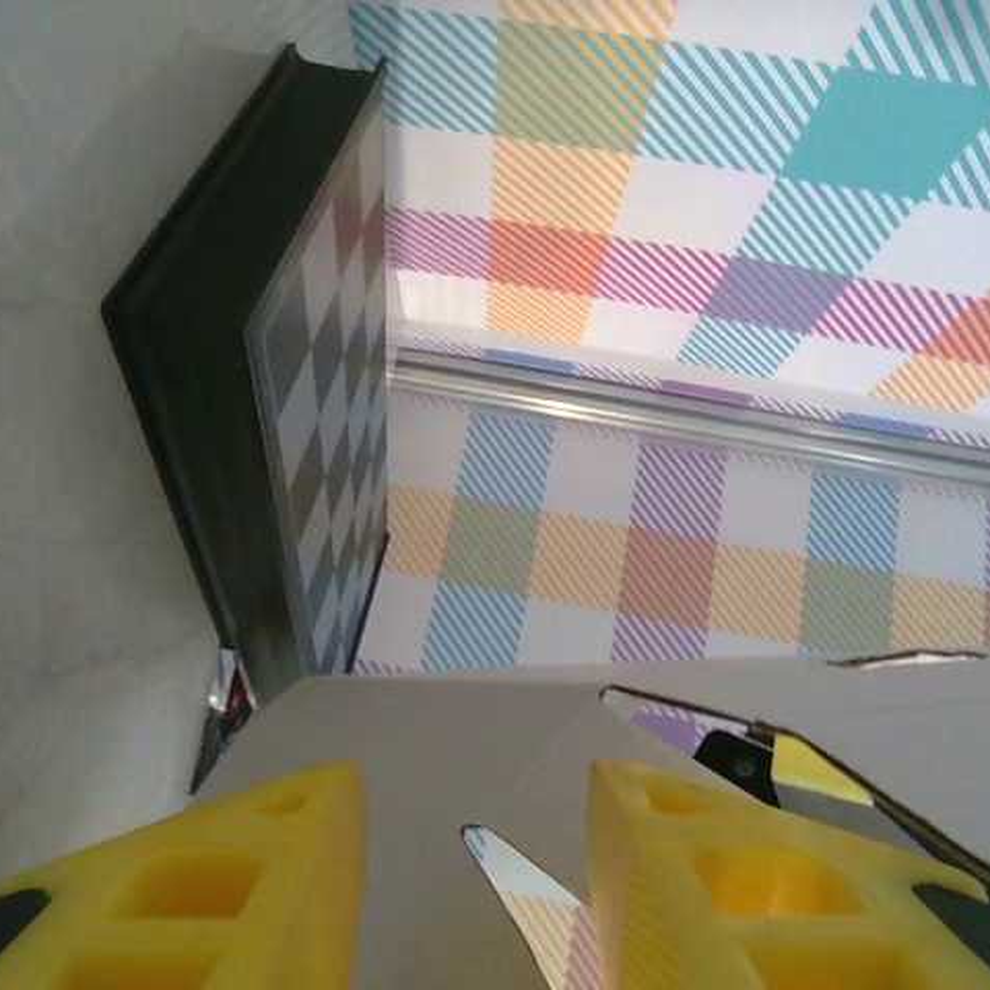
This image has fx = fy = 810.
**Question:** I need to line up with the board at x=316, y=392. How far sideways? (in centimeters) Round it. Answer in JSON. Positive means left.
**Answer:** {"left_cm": 6}

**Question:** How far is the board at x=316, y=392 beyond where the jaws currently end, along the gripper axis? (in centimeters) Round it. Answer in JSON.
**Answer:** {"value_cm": 25}

